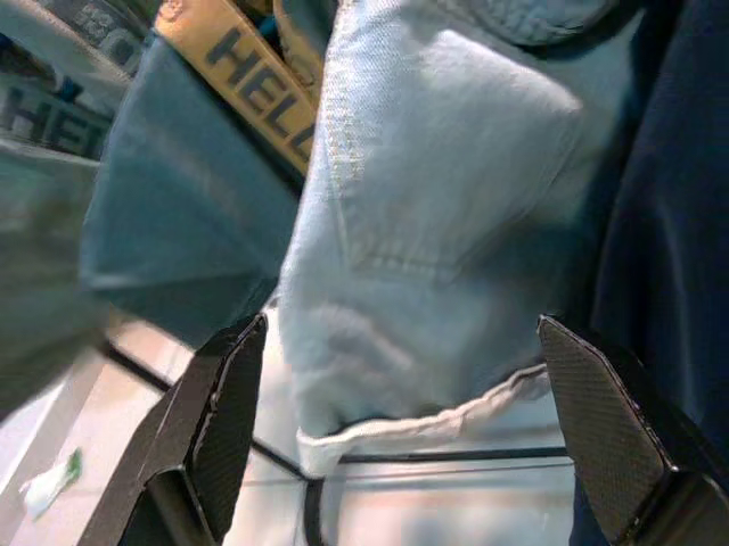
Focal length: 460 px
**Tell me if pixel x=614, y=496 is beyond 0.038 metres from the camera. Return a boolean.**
True

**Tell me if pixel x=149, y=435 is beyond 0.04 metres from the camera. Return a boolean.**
True

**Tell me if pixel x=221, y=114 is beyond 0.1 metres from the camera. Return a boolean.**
True

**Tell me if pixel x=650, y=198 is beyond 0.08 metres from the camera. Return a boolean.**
True

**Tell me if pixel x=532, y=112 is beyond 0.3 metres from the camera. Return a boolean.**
False

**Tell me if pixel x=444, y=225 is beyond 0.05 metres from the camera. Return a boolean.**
True

